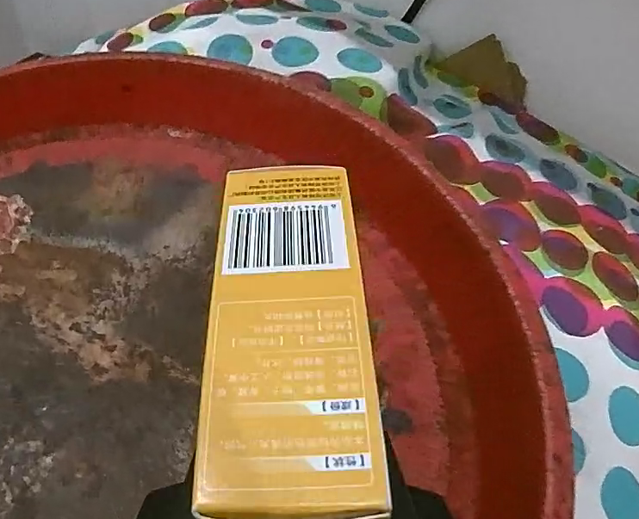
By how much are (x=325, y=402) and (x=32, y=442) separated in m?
0.112

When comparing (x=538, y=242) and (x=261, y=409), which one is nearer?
(x=261, y=409)

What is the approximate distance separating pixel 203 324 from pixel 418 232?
0.087 m

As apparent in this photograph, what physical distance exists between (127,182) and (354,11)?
0.200m

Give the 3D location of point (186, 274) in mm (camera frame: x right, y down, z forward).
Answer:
(-50, 5, 197)

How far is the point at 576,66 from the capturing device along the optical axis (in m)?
0.294

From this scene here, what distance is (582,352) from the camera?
0.659 ft

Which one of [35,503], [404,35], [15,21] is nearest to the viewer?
[35,503]

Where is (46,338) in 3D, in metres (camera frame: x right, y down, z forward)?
(-0.096, 0.026, 0.171)

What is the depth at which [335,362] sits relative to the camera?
0.307 feet

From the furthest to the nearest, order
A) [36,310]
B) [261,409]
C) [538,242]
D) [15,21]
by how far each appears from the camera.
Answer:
[15,21] > [538,242] > [36,310] > [261,409]

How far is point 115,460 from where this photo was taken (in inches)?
5.74

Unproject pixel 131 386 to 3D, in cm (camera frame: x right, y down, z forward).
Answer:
(-6.1, 4.0, 16.3)

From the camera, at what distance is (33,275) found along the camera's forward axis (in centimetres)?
18.7

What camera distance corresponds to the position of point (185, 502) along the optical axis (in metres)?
0.087

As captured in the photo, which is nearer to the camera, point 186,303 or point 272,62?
point 186,303

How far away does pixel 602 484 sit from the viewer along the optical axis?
162 mm

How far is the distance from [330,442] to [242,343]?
0.025 metres

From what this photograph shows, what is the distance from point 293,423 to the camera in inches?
3.37

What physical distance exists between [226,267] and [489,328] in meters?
0.097

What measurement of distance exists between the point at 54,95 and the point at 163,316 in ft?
0.472

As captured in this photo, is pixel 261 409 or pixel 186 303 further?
pixel 186 303

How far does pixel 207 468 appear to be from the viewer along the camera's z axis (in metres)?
0.081
